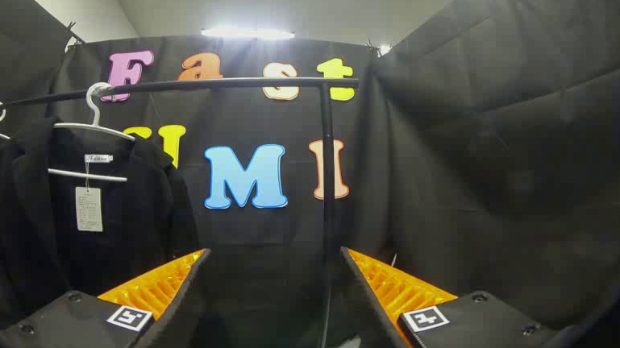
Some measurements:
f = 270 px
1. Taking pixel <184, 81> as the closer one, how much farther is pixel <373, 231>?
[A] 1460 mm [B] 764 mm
[B]
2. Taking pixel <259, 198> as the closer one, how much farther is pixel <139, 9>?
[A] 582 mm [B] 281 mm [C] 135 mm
[A]
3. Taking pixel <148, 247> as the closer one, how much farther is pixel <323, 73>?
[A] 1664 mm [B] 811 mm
[B]
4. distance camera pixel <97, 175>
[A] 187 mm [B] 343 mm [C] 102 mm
[B]
